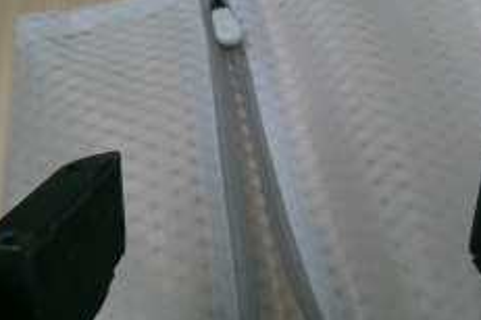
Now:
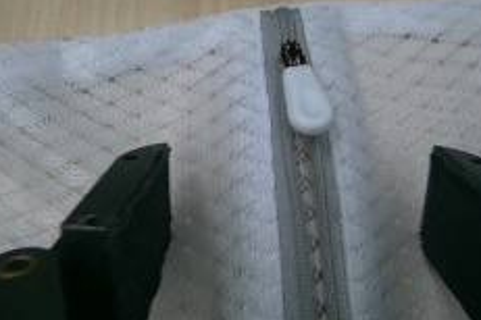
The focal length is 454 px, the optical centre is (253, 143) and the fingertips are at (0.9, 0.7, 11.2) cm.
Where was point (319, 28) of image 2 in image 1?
out of view
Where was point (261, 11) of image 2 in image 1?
out of view
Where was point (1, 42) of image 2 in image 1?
[29, 16]
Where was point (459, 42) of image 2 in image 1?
out of view
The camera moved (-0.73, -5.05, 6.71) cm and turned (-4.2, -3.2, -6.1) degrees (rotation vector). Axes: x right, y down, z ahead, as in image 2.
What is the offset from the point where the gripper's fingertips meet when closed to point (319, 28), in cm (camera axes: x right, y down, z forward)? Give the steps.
In image 1: out of view, so can't triangulate
Estimated depth ≈ 12.7 cm
Right of the camera = (x − centre x) × depth / focal length = (319 − 253) × 12.7 / 454 = 1.8 cm
Down from the camera = (y − centre y) × depth / focal length = (28 − 143) × 12.7 / 454 = -3.2 cm
From the fingertips = (right, down, depth) − fingertips = (1.8, -3.2, 12.7) − (0.9, 0.7, 11.2) = (0.9, -3.9, 1.5) cm
Between the fingers? no
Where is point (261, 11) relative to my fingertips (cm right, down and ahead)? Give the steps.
In image 1: out of view, so can't triangulate
Estimated depth ≈ 13.0 cm
Right of the camera = (x − centre x) × depth / focal length = (261 − 253) × 13.0 / 454 = 0.2 cm
Down from the camera = (y − centre y) × depth / focal length = (11 − 143) × 13.0 / 454 = -3.8 cm
From the fingertips = (right, down, depth) − fingertips = (0.2, -3.8, 13.0) − (0.9, 0.7, 11.2) = (-0.7, -4.5, 1.8) cm
Between the fingers? no
